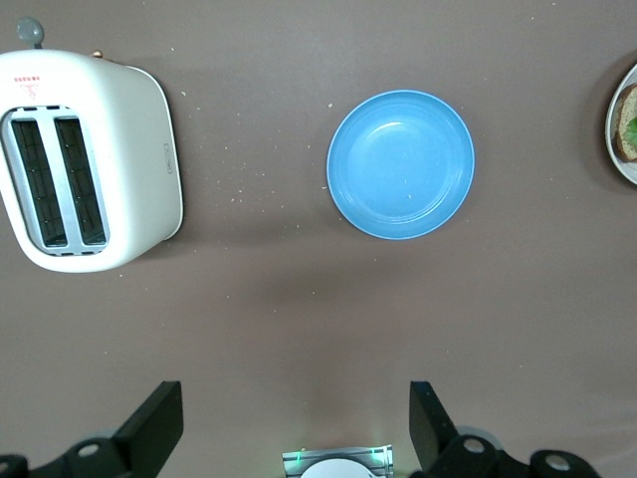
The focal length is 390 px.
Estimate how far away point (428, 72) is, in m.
0.505
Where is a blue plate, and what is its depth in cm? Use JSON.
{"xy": [401, 159], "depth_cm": 53.1}
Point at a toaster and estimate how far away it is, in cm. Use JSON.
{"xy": [92, 188], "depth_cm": 41.8}
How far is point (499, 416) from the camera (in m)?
0.662
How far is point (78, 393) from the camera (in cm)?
64.6
